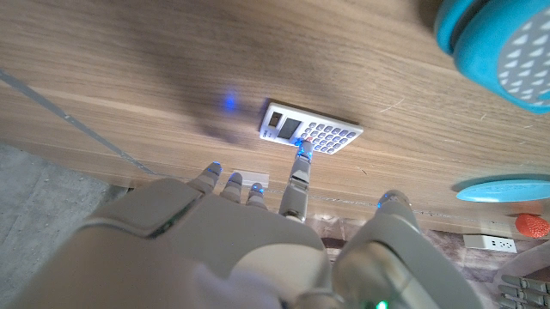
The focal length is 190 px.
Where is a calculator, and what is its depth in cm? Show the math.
Location: (293, 124)
Edges: (263, 119), (351, 141)
Apparent size = sqrt((351 - 263)**2 + (141 - 119)**2) = 91 px
Physical size ~ 8.3 cm
Distance from the camera = focal length * physical size / apparent size = 190 * 8.3 / 91 = 17.3 cm
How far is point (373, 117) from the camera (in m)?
0.158
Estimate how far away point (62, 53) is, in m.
0.132
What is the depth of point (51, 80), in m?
0.160
